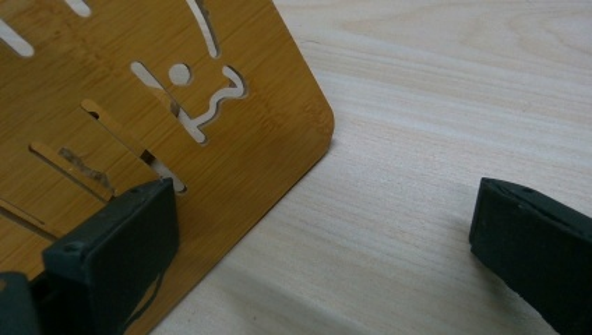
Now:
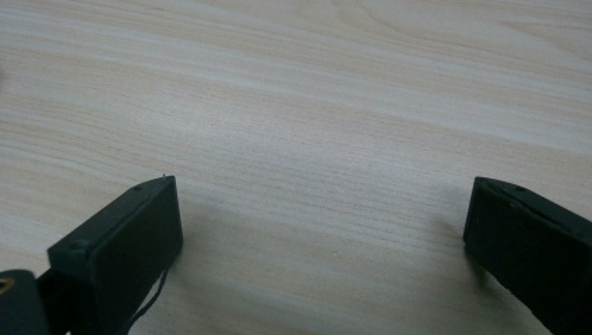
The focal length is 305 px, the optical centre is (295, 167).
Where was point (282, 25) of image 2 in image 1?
[448, 57]
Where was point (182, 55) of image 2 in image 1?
[341, 91]
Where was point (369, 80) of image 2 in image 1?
[566, 125]
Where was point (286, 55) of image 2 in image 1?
[456, 92]
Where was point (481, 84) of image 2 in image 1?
out of view
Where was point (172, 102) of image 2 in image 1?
[336, 142]
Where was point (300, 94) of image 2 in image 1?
[477, 139]
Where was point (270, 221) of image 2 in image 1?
[454, 287]
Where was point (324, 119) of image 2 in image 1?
[510, 171]
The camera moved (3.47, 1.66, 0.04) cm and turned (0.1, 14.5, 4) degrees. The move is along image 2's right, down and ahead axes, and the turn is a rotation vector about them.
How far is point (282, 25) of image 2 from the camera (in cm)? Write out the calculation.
In image 1: (448, 57)
Lens distortion: small
Without the rotation = (448, 57) rotated by (-0.1, -14.5, -4) degrees = (354, 60)
Shift in x = 354 - 282 = 72 px
Pixels from centre = 354 - 295 = 59 px
Depth = (focal length * move right - pixels from centre * move ahead) / shift = (305 * 3.47 - 59 * 0.04) / 72 = (1058.35 - 2.36) / 72 = 1055.99 / 72 = 14.7 cm
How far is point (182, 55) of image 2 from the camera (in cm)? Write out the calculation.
In image 1: (341, 91)
Lens distortion: small
Without the rotation = (341, 91) rotated by (-0.1, -14.5, -4) degrees = (258, 92)
Shift in x = 258 - 182 = 76 px
Pixels from centre = 258 - 295 = -37 px
Depth = (focal length * move right - pixels from centre * move ahead) / shift = (305 * 3.47 - (-37) * 0.04) / 76 = (1058.35 - (-1.48)) / 76 = 1059.83 / 76 = 13.9 cm
